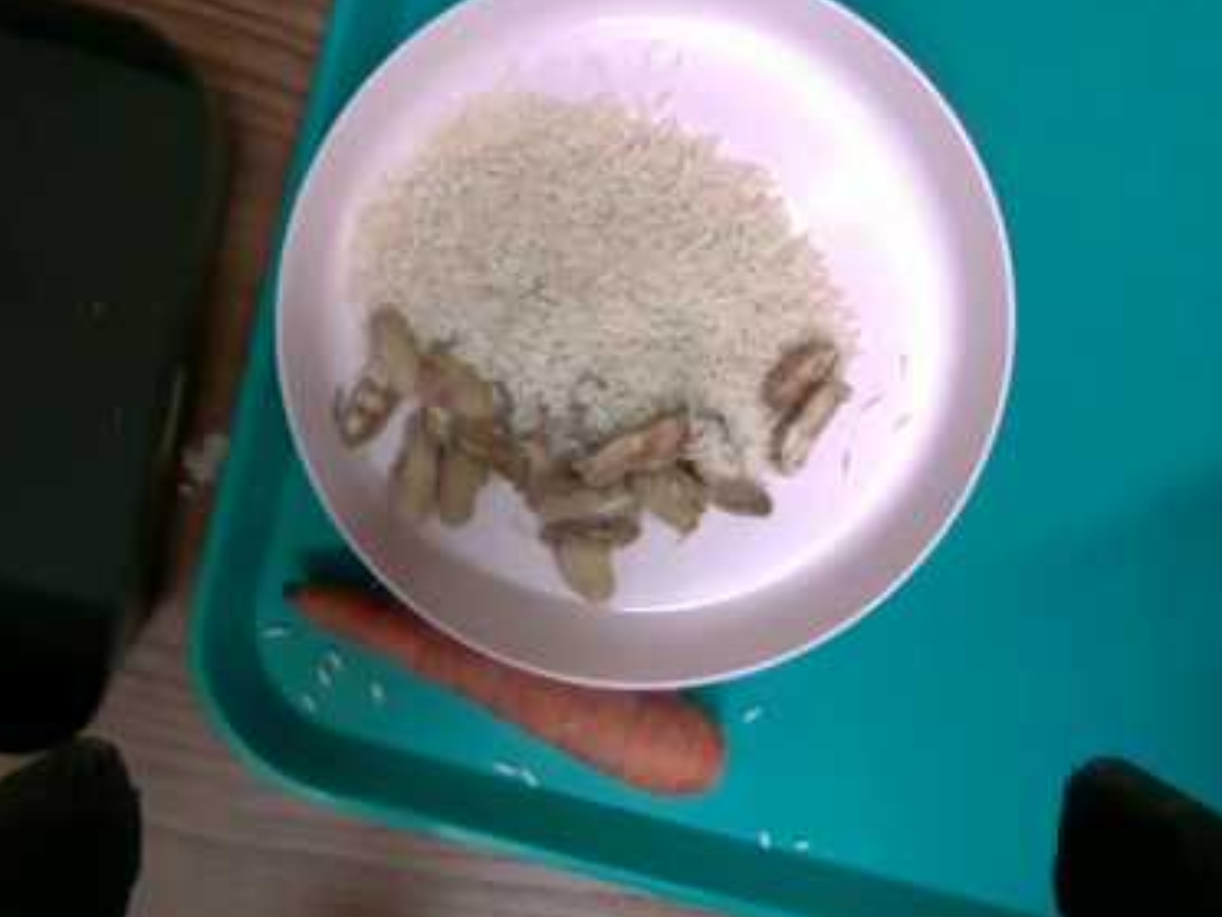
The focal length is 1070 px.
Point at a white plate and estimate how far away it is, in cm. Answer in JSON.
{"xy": [632, 24], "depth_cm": 26.7}
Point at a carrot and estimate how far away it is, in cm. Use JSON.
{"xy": [638, 734], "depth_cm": 29.1}
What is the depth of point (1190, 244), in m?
0.286
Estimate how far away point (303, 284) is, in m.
0.273
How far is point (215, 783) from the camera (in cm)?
31.8
